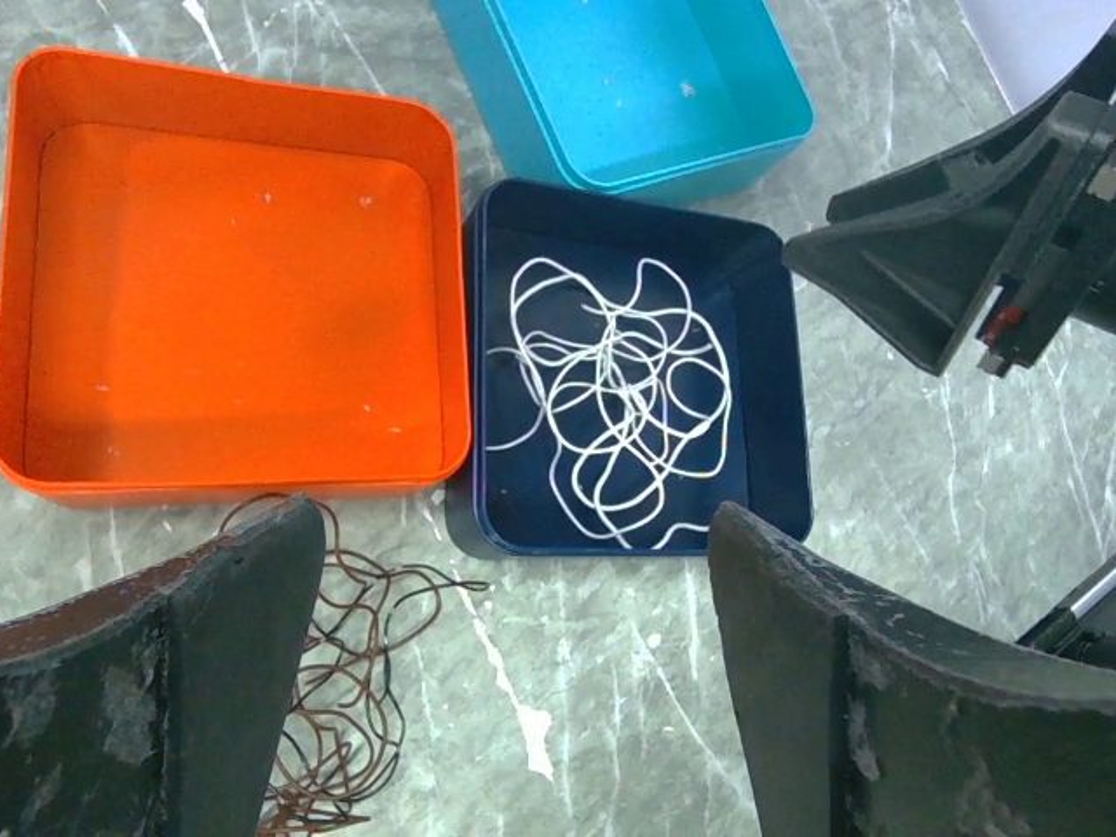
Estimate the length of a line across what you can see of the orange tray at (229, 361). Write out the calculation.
True size ≈ 18.8 cm
Edge pixels: (228, 498), (240, 76)
Apparent size = √((240 - 228)² + (498 - 76)²) = 422 px
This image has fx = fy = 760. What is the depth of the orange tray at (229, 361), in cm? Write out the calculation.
Distance = focal length · true size / apparent size = 760 · 18.8 / 422 = 33.9 cm
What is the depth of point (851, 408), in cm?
49.7
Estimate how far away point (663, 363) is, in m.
0.44
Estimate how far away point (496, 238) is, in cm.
42.1
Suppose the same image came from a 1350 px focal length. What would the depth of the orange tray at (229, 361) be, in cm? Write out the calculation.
Distance = focal length · true size / apparent size = 1350 · 18.8 / 422 = 60.1 cm
